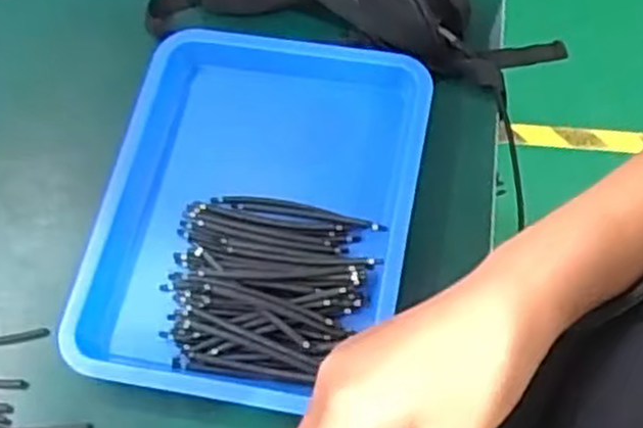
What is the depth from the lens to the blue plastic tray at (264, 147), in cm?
70.8
